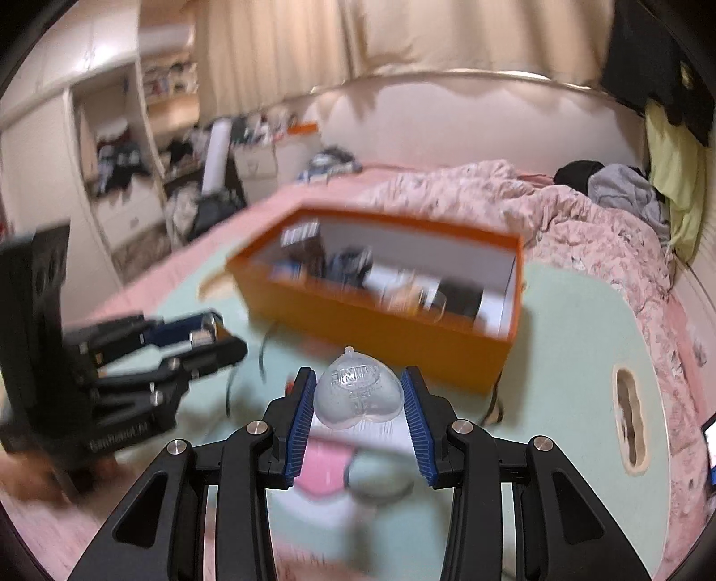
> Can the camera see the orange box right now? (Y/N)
Y
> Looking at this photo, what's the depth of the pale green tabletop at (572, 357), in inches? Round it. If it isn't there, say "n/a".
7 in
